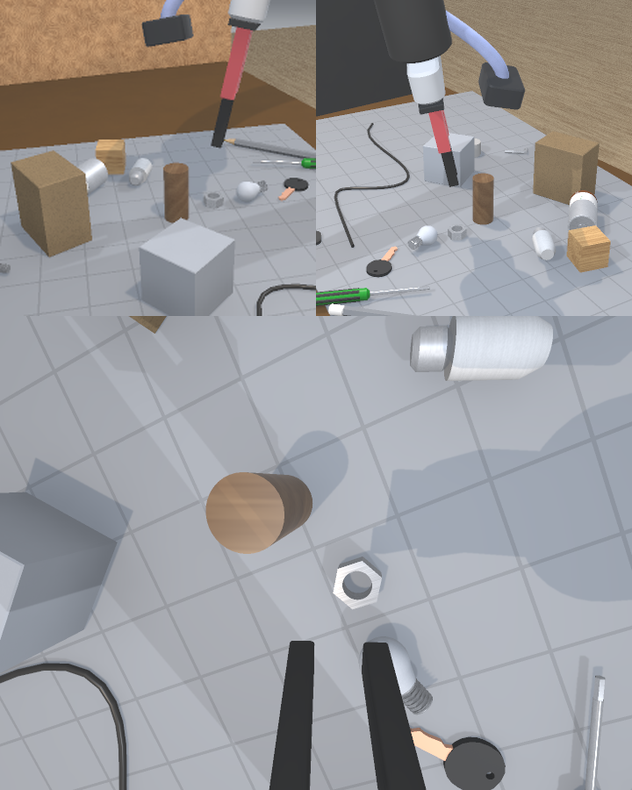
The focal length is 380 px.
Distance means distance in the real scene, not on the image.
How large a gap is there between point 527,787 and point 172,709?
0.592 ft

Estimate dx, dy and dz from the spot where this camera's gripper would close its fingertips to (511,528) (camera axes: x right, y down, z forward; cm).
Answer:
(7.7, -3.9, 5.6)

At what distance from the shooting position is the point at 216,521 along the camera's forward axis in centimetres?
12.0

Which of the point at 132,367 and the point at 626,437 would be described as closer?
the point at 626,437

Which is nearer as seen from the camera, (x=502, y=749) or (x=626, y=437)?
(x=626, y=437)

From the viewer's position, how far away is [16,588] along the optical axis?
0.140 meters

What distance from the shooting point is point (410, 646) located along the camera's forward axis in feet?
0.581

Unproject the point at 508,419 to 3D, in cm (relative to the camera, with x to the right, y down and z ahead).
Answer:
(7.8, -5.4, 15.4)

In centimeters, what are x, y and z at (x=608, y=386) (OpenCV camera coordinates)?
(11.2, -6.4, 14.6)

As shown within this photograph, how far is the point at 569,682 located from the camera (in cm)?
17.0

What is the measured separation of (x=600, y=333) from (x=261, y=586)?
170 mm

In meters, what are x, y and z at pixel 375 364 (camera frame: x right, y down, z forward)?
(0.025, -0.077, 0.157)

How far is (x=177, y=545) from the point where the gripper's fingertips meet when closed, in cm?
11.3

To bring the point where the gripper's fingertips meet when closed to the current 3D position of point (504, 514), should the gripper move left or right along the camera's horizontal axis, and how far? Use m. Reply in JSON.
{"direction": "right", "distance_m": 0.073}

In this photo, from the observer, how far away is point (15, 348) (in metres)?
0.178

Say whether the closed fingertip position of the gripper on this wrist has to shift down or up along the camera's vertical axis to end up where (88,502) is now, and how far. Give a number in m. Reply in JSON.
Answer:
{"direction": "up", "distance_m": 0.053}

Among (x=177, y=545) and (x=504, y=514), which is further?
(x=177, y=545)

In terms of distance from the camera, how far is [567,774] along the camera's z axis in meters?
0.178

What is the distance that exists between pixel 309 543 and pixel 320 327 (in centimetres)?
9.0

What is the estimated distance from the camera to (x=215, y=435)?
172mm

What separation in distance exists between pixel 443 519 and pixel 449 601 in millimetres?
37

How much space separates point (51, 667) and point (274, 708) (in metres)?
0.122

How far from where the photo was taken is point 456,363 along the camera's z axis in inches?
5.33

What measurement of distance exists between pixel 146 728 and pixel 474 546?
193 millimetres

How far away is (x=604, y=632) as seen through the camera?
0.164 metres
